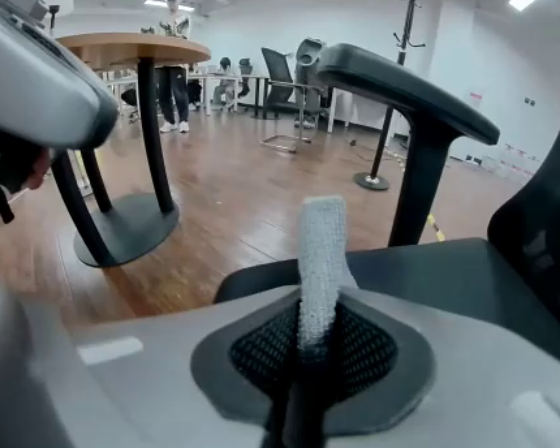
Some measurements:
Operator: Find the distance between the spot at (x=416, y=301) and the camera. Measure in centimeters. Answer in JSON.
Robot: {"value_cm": 15.0}
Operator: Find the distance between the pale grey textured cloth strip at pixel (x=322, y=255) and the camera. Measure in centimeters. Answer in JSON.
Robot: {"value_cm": 9.2}
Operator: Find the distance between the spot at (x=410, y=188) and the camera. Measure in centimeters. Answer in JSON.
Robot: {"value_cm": 19.7}
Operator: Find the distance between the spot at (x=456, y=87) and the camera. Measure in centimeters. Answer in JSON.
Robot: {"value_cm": 172.3}
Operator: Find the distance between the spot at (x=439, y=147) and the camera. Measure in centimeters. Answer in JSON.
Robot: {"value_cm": 16.0}
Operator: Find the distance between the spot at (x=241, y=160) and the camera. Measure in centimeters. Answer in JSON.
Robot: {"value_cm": 165.4}
